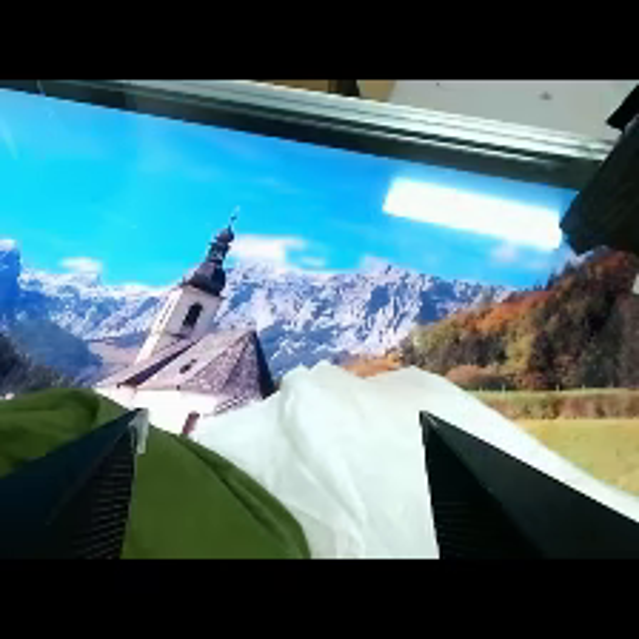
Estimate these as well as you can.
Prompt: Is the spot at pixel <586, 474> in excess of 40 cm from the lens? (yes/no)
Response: Yes.

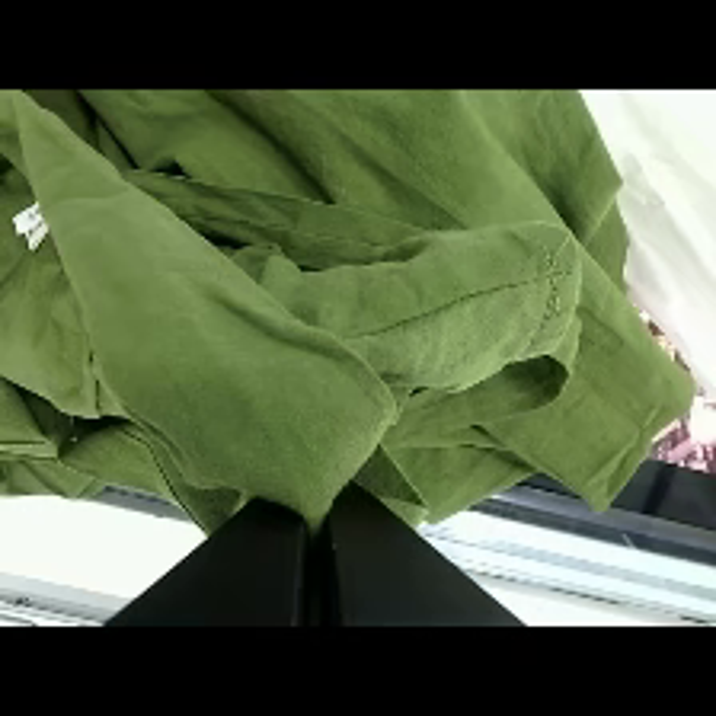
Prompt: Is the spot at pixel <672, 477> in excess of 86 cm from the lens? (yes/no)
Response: No.

